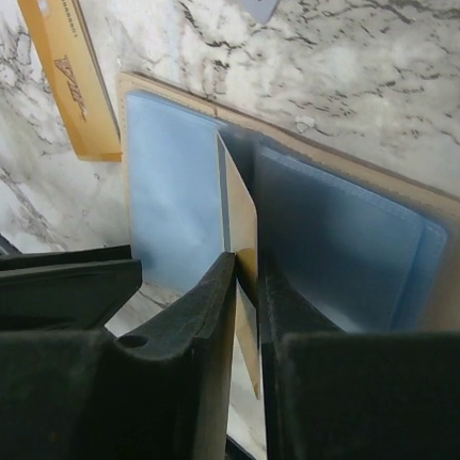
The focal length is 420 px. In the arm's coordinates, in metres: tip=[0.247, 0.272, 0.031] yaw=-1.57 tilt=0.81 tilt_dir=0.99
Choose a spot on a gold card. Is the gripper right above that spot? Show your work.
Gold card: pixel (47, 1)
Going straight down, the gripper lands at: (274, 244)
Offset right in the image ≈ -0.134 m
Offset up in the image ≈ 0.084 m
Image right, in the arm's axes = (cos(yaw), sin(yaw)) = (cos(-1.57), sin(-1.57)) = (0.001, -1.000)
Image up, in the arm's axes = (-sin(yaw), cos(yaw)) = (1.000, 0.001)
Move = offset right × image right + offset up × image up = -0.134 × (0.001, -1.000) + 0.084 × (1.000, 0.001) = (0.084, 0.134) m
New position = tip + move = (0.247, 0.272) + (0.084, 0.134) = (0.331, 0.406) m
Distance to move = √(0.084² + 0.134²) = 0.158 m
Lined up (within 0.02 m)? 0.158 ≥ 0.02, so no
